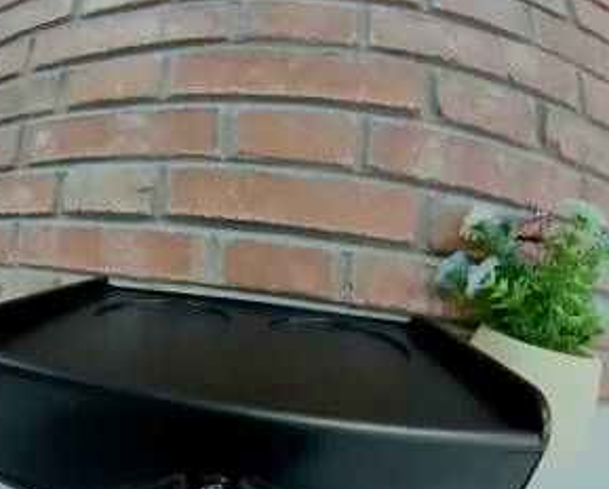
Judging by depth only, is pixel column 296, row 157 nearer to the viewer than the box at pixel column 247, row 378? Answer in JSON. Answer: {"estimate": false}
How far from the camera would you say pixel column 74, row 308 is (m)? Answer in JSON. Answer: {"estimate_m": 0.147}
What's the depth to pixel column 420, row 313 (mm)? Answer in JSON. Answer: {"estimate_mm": 313}
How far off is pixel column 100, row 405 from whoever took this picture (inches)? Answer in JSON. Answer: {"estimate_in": 3.3}
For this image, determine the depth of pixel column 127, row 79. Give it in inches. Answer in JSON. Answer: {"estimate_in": 11.5}
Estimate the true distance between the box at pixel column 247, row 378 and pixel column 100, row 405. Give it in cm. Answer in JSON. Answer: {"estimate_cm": 5.9}
